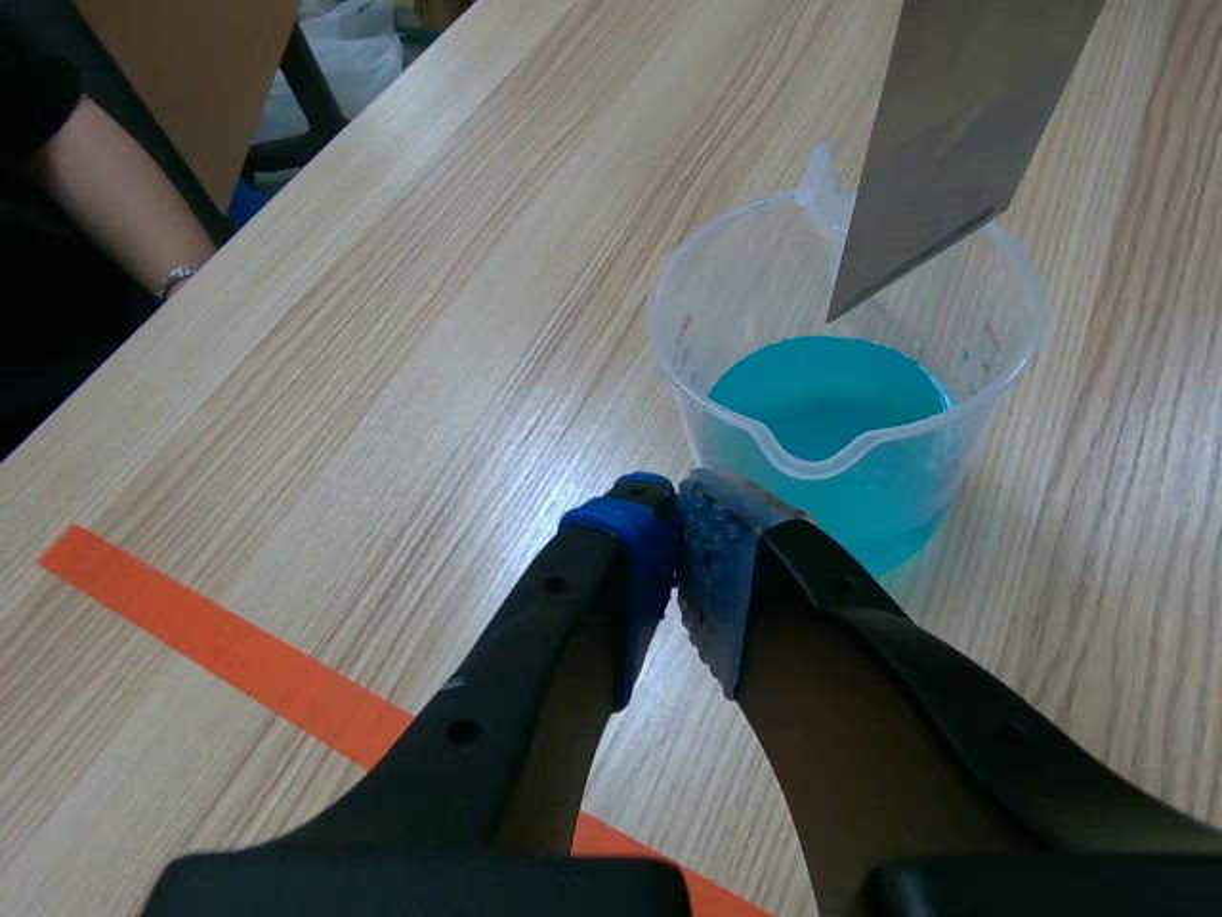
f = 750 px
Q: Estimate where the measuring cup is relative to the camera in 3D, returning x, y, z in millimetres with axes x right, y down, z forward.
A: 39, -57, 228
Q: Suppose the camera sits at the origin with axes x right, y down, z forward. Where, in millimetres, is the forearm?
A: -400, -234, 566
